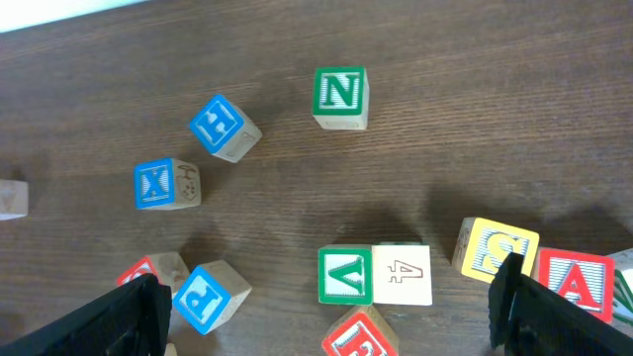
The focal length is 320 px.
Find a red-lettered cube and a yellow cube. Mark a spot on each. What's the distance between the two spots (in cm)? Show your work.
Red-lettered cube: at (361, 335), depth ≈ 16.9 cm
Yellow cube: at (491, 238), depth ≈ 16.2 cm
Difference across the image ≈ 8.3 cm
Depth difference = 16.9 − 16.2 = 0.7 cm
Straight-line distance = √(difference across the image² + depth difference²) = √(8.3² + 0.7²) = 8.3 cm
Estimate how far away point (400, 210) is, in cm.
20.3
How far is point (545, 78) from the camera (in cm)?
19.3
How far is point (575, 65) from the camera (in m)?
0.190
